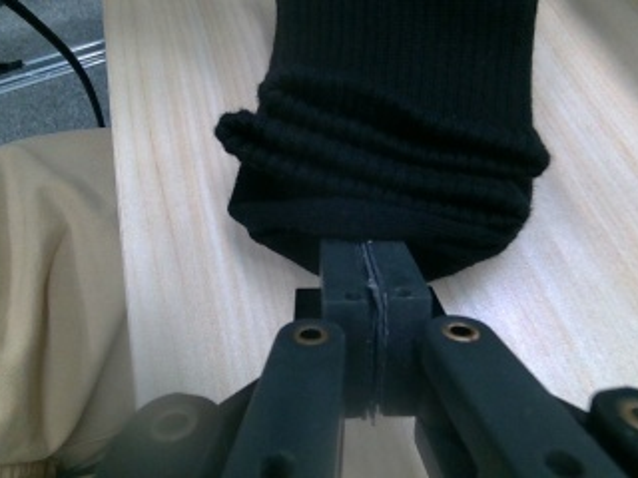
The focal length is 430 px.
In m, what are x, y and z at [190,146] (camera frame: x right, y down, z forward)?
(-0.043, -0.031, 0.146)

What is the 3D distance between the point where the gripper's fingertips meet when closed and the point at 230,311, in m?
0.037

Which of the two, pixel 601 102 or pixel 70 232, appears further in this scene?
pixel 70 232

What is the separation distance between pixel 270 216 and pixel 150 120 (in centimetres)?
8.4

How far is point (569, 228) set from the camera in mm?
120

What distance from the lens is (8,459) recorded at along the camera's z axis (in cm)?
21.7

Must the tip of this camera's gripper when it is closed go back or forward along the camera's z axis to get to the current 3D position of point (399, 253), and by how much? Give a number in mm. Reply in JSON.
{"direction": "back", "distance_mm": 27}

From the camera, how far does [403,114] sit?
8.8cm

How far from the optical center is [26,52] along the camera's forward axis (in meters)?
1.165

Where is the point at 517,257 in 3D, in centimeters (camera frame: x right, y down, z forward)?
(5.4, 0.5, 11.7)

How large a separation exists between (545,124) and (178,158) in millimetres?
119

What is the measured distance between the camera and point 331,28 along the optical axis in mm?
89

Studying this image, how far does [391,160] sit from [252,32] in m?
0.107

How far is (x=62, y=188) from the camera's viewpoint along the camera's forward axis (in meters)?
0.253

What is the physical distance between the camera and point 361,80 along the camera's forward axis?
87mm

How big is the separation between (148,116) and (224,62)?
0.035 metres

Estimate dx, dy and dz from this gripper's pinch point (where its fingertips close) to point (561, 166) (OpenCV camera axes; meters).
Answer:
(0.063, -0.028, 0.016)

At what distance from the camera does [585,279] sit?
0.113 m

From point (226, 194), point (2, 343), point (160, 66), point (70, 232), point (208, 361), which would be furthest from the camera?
point (70, 232)

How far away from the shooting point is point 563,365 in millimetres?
104

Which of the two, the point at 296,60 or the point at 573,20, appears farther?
the point at 573,20

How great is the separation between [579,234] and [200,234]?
108 mm

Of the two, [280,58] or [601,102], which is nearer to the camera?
[280,58]

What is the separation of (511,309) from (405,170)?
5.0 centimetres

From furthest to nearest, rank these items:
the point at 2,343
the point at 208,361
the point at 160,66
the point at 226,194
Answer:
the point at 2,343 → the point at 160,66 → the point at 226,194 → the point at 208,361

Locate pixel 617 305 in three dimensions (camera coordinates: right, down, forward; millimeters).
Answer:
(76, 17, 109)

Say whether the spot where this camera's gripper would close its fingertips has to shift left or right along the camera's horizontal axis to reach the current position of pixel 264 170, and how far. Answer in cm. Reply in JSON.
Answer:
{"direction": "left", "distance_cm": 2.1}
